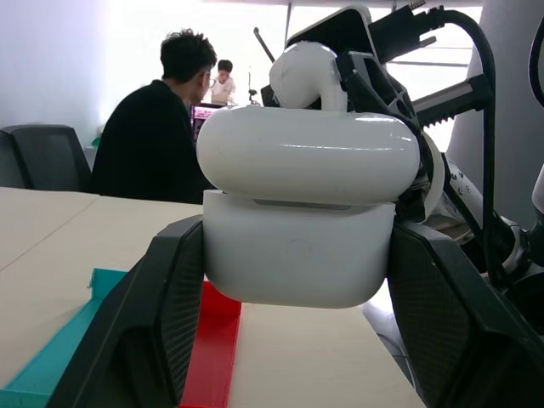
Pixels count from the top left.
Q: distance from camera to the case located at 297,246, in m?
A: 0.086m
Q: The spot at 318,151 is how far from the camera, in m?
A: 0.077m
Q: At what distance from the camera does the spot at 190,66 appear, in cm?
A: 105.3cm
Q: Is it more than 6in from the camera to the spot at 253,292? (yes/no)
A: no
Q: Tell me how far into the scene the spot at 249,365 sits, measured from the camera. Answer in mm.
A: 324mm
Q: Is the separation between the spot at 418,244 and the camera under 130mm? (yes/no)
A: yes
